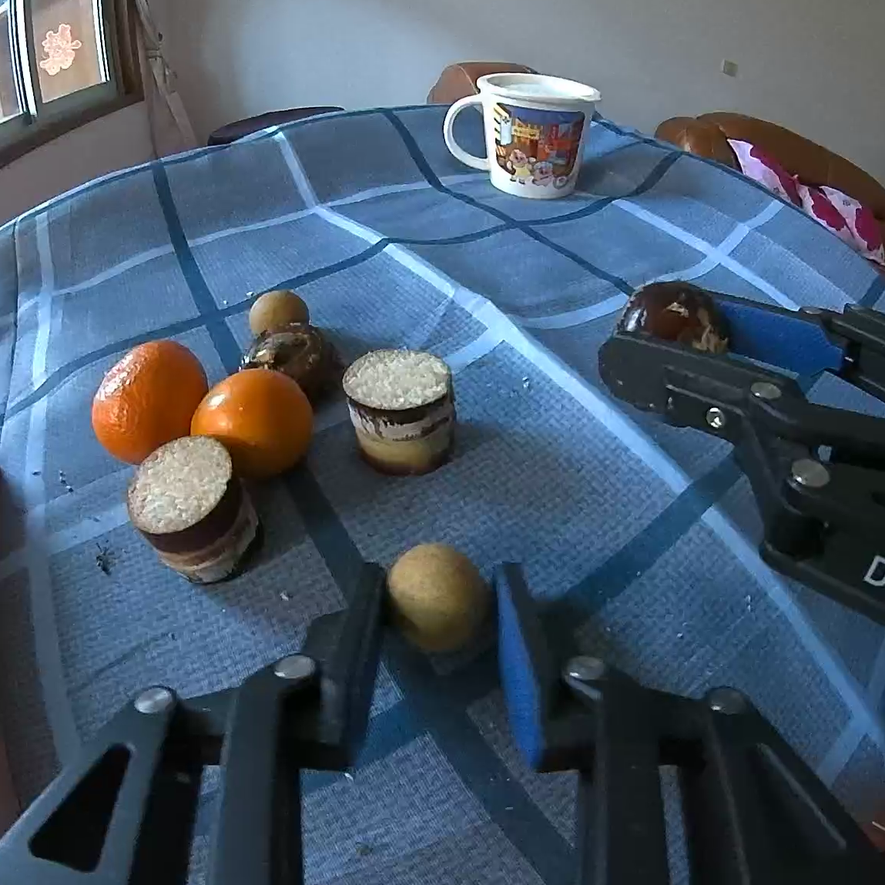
With the cartoon-printed mug seen at x=534, y=132 as the destination, does the small round tan fruit seen at x=438, y=608 travel closer to the camera or farther from the camera?
a) farther
b) closer
-> a
Is the small round tan fruit seen at x=438, y=608 under 0.4in wide?
a) Yes
b) No
-> b
In the wrist camera image, which vertical direction is the small round tan fruit seen at x=438, y=608 from the cartoon-printed mug seen at x=534, y=132? Pick down or up.
a) down
b) up
-> a
